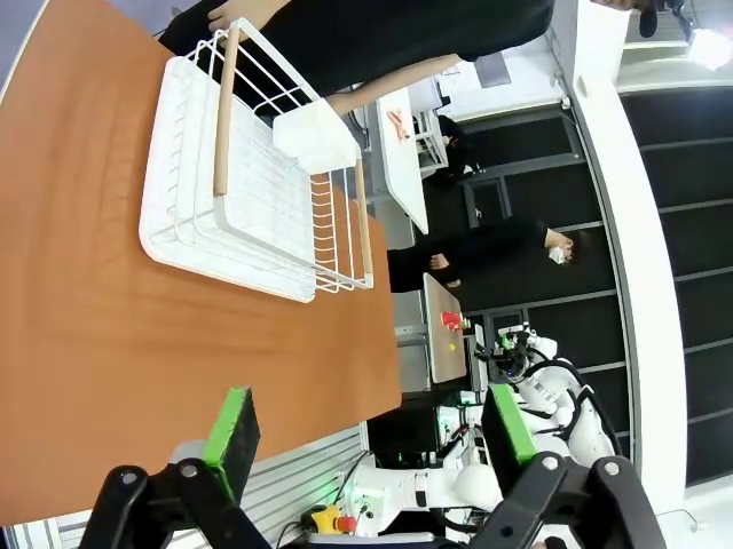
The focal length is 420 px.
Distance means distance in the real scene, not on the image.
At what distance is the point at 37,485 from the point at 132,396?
0.153m

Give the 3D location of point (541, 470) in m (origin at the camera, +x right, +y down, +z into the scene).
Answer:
(0.048, 0.052, 0.098)

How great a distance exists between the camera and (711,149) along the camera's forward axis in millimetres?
3874

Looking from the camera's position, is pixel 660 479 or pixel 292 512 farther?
pixel 660 479

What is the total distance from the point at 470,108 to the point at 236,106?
5.194 m

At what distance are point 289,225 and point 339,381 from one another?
34.3 centimetres

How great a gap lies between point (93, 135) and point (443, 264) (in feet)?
7.657

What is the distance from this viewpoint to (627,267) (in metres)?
4.187

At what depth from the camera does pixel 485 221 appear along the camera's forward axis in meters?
5.186

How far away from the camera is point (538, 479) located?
0.094m

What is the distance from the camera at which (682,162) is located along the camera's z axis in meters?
4.077

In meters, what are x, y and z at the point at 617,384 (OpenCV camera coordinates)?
(2.984, 1.231, 4.187)

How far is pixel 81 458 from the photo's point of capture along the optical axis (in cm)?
30.8

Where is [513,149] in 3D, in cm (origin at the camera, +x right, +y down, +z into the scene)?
(196.2, -174.8, 508.8)

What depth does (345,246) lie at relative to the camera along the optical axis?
3.358 ft

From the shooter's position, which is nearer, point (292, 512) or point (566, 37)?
point (292, 512)

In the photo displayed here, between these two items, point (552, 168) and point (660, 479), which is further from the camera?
point (552, 168)

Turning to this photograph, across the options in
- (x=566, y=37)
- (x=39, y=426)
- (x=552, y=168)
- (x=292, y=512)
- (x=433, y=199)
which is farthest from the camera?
(x=433, y=199)

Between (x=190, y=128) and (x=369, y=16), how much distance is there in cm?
44.4

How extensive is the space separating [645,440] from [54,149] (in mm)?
5223

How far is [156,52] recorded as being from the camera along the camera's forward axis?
1.553 feet

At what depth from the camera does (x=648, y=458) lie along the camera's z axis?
11.909 feet

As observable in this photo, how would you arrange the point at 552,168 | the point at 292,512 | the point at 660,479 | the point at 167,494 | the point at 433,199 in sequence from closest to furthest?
the point at 167,494
the point at 292,512
the point at 660,479
the point at 552,168
the point at 433,199
